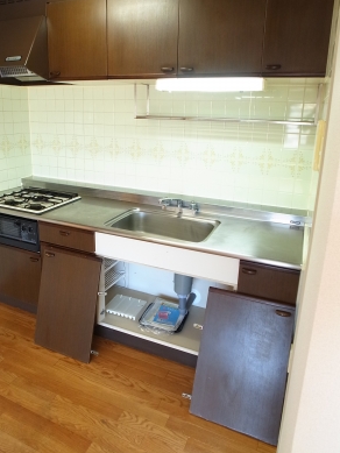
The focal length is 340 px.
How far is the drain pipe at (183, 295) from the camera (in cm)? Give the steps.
Opposite edges: (187, 275), (182, 312)
Real size ≈ 25.6 cm
Size in the image = √((187 − 182)² + (312 − 275)²) = 37 px
Depth = focal length × real size ÷ size in the image = 340 × 25.6 ÷ 37 = 235.2 cm
